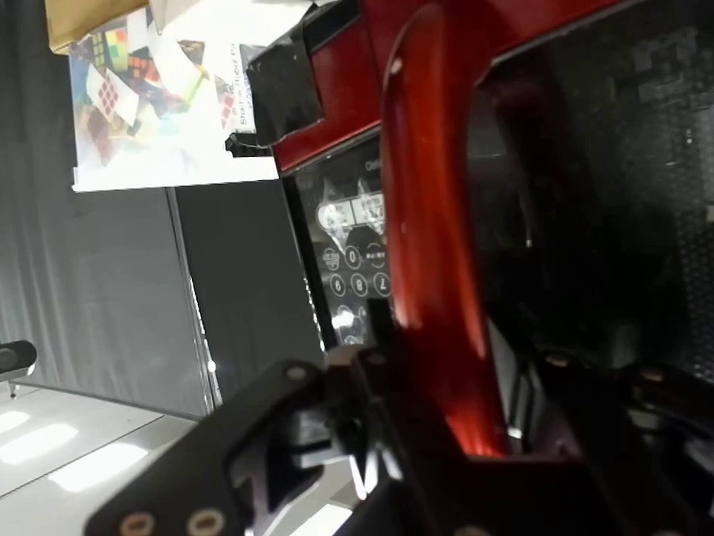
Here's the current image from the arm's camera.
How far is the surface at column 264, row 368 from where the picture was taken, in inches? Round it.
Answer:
About 61 inches from the camera.
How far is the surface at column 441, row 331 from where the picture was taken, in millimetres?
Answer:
Somewhere near 136 millimetres.
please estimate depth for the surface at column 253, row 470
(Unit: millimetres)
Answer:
Roughly 97 millimetres.
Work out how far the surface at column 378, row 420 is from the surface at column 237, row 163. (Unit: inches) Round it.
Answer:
Approximately 34 inches.
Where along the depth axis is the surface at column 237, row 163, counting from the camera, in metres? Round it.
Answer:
Around 0.92 metres.
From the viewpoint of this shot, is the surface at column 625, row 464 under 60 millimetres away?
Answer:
No
